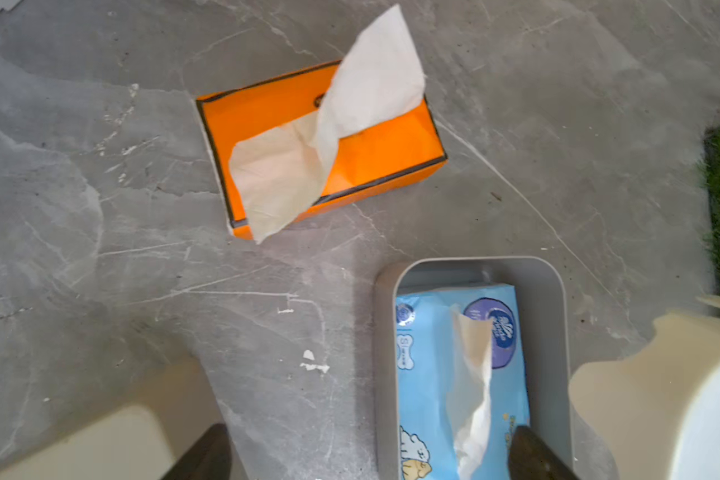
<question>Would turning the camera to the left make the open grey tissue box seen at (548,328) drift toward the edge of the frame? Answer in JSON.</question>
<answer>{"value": "yes"}</answer>
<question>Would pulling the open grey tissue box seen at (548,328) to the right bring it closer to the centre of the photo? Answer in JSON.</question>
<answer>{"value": "no"}</answer>
